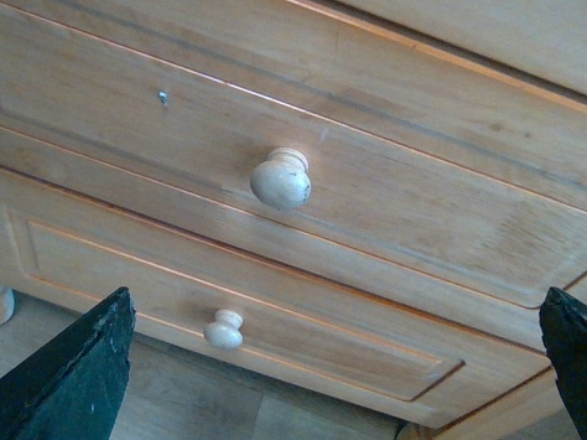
Q1. The round knob seen at (280, 182) less wide than 1 centimeter?
[A] Yes
[B] No
A1. [B] No

Q2. Depth reading at the round knob seen at (280, 182)?
[A] 10 centimeters
[B] 20 centimeters
A2. [B] 20 centimeters

